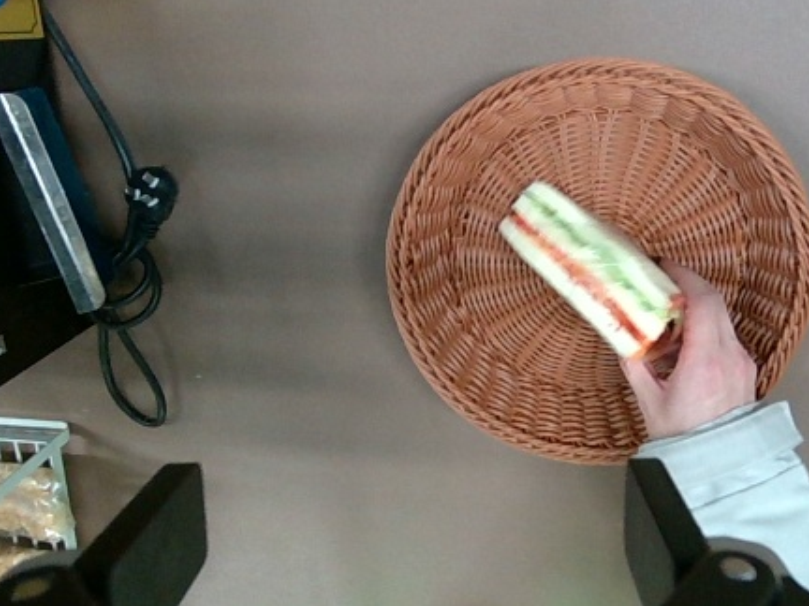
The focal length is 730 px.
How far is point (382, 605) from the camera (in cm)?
67.1
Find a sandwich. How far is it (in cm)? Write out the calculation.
Location: (590, 266)
Endpoints: (521, 194), (672, 344)
Size in pixels = √((672 - 521)² + (344 - 194)²) = 213 px
True size ≈ 14.4 cm
Distance = focal length · true size / size in pixels = 730 · 14.4 / 213 = 49.4 cm
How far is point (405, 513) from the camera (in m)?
0.639
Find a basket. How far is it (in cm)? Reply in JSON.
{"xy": [467, 174], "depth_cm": 52.4}
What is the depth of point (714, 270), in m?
0.534
